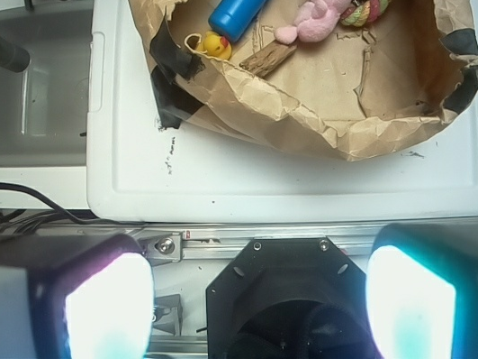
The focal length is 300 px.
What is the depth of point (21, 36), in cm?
30.2
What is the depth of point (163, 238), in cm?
28.0
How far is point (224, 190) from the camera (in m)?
0.28
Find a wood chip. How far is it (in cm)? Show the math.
Position in the image: (266, 58)
Edges: (263, 48), (276, 67)
Size in pixels = √((276 - 263)² + (67 - 48)²) = 23 px
True size ≈ 2.2 cm
Distance = focal length × true size / size in pixels = 300 × 2.2 / 23 = 28.7 cm
